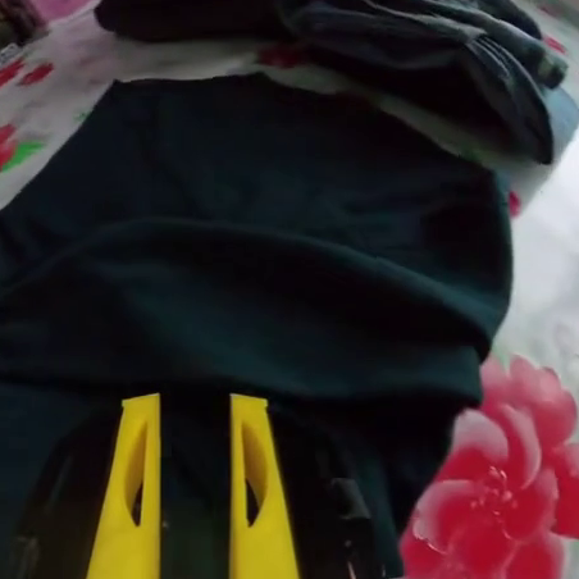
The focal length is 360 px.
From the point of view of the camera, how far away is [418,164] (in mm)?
447

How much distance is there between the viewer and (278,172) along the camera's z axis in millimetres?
435

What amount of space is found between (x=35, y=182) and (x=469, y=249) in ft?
1.83

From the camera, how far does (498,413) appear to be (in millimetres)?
312

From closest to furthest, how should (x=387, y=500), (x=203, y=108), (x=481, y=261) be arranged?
1. (x=387, y=500)
2. (x=481, y=261)
3. (x=203, y=108)

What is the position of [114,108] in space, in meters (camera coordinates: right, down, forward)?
(-0.246, -0.307, 0.514)

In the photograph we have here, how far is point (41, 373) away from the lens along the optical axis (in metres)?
0.30

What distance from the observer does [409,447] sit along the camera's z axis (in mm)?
274

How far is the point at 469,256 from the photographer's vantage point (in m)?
0.38

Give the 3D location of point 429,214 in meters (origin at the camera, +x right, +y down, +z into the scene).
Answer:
(0.155, -0.087, 0.402)

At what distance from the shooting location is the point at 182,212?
0.40m

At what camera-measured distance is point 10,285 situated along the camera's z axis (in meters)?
0.35

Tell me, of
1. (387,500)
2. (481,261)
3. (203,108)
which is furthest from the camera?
(203,108)

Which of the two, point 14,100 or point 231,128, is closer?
point 231,128

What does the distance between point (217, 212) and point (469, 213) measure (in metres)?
0.28

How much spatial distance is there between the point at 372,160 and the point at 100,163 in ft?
1.14

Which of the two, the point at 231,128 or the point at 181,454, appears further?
the point at 231,128

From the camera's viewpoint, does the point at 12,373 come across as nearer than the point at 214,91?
Yes

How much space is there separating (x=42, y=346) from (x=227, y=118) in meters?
0.39

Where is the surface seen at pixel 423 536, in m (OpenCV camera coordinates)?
(0.128, 0.191, 0.255)

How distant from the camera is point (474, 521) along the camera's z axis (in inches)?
10.29

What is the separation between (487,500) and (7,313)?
0.53 m

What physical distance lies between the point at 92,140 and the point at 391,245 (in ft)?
1.41
